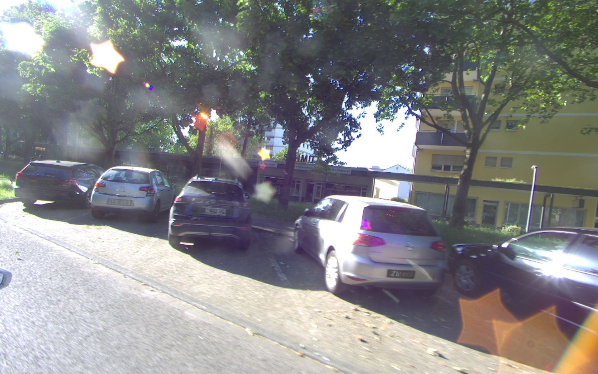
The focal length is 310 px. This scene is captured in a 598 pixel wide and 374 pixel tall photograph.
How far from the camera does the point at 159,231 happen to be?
7.99 metres

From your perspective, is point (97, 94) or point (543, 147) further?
point (543, 147)

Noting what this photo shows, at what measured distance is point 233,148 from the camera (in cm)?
6545

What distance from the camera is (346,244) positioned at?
4.41 m

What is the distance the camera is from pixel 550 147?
2247 cm

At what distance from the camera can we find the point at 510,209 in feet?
78.3

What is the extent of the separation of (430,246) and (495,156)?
24.2m

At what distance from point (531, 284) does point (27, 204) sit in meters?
13.1

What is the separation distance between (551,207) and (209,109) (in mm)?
20825

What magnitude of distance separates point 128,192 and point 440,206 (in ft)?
79.2

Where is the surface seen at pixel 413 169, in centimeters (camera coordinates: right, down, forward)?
(996, -217, 2696)

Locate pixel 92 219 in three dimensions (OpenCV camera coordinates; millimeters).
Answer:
(-5828, 655, 8639)

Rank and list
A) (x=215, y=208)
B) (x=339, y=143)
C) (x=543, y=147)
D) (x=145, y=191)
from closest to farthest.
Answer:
(x=215, y=208) < (x=145, y=191) < (x=339, y=143) < (x=543, y=147)

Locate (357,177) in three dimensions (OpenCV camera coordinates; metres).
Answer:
(5.12, -1.52, 27.45)

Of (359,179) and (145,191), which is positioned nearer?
(145,191)

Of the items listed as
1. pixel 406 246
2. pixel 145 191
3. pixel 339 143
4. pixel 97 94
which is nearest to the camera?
pixel 406 246

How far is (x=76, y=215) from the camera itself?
29.4 feet

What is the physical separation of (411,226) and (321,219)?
1.79m

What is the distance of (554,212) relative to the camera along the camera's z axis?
22586 millimetres

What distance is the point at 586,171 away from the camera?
21425mm

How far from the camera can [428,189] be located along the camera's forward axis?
26289 millimetres

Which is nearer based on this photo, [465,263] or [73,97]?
[465,263]

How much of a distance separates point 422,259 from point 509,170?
79.4 ft
